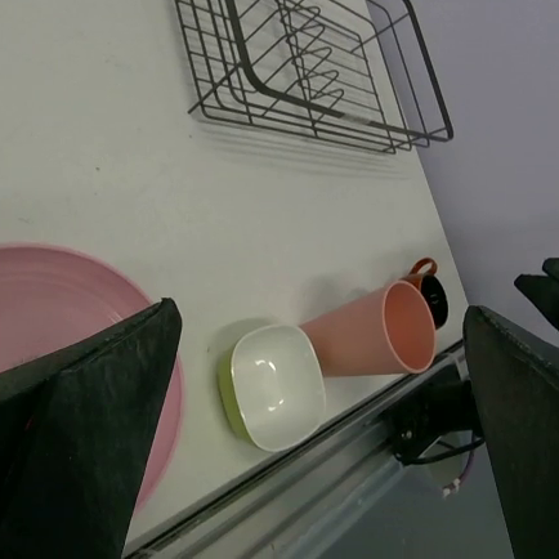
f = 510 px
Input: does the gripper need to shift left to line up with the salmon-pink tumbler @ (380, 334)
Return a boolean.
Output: false
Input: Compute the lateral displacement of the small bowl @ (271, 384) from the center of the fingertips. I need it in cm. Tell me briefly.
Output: Probably 6.2 centimetres left.
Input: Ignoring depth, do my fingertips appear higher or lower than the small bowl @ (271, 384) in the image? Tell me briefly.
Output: In the image, the fingertips appear higher than the small bowl @ (271, 384).
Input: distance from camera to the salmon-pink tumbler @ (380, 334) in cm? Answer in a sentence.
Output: The salmon-pink tumbler @ (380, 334) sits about 44.1 centimetres away.
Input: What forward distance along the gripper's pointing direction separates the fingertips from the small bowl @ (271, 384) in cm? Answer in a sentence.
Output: The small bowl @ (271, 384) is 13.0 centimetres ahead.
